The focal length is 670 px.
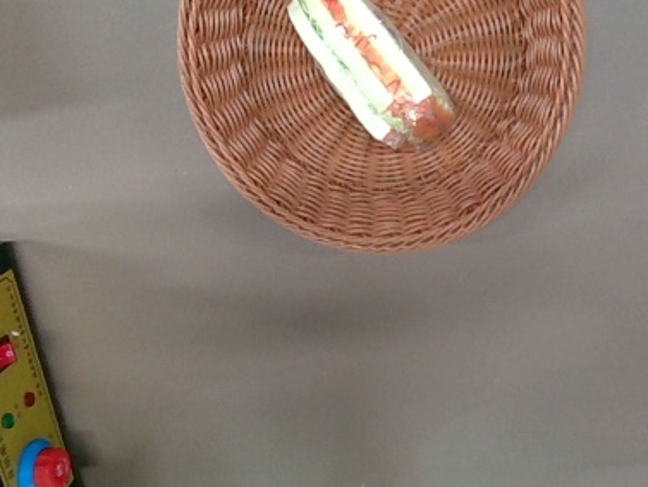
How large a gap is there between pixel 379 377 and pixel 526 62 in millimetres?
313

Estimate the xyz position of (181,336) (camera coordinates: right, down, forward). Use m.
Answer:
(-0.134, 0.089, 0.648)

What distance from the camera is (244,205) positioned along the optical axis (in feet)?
1.963

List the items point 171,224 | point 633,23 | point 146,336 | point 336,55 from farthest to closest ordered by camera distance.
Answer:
point 146,336 > point 171,224 > point 633,23 > point 336,55

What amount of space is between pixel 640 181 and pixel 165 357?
0.464 m

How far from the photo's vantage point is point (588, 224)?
56.2 centimetres

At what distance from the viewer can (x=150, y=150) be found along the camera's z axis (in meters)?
0.593

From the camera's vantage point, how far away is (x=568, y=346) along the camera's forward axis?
60.0 cm

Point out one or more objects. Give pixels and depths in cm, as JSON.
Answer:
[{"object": "basket", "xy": [504, 66], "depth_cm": 51.9}]

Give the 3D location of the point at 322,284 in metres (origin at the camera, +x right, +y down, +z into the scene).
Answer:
(0.000, 0.038, 0.613)

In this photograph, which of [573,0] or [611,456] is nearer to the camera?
[573,0]

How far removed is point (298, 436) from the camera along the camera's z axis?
2.192 feet

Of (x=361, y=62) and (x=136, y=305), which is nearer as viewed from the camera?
(x=361, y=62)

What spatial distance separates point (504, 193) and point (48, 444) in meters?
0.484

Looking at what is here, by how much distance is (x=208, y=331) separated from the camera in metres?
0.642

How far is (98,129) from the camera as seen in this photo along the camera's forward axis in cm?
59.4

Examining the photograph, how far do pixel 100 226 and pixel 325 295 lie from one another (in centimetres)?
20.9

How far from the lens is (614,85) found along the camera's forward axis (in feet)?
1.722
